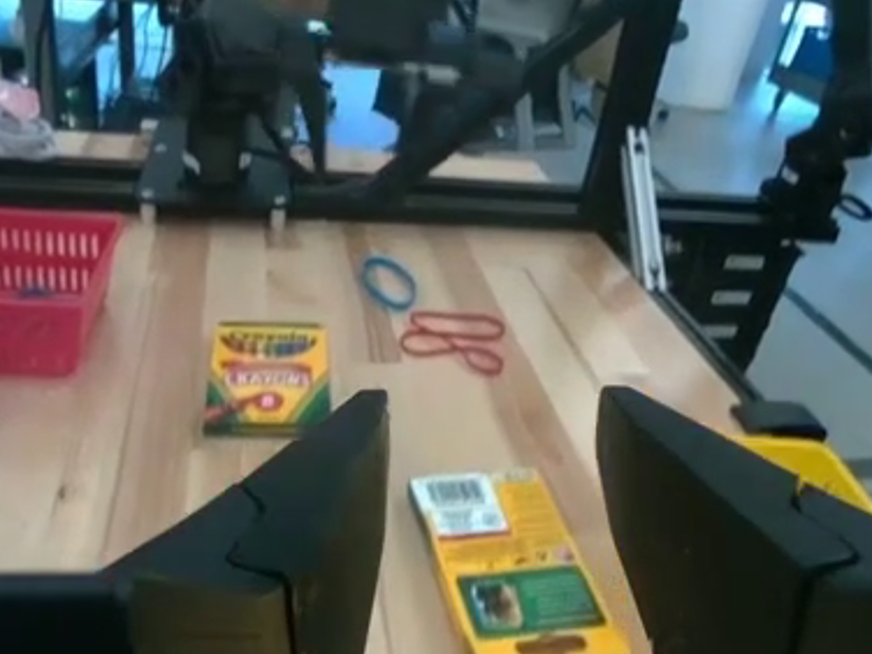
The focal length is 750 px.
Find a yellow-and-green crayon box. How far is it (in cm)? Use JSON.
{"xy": [267, 367], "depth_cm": 45.9}
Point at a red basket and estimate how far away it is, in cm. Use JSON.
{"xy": [3, 267], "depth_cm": 50.0}
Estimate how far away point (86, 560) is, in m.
0.334
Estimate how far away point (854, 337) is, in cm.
250.1
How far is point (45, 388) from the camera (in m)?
0.428
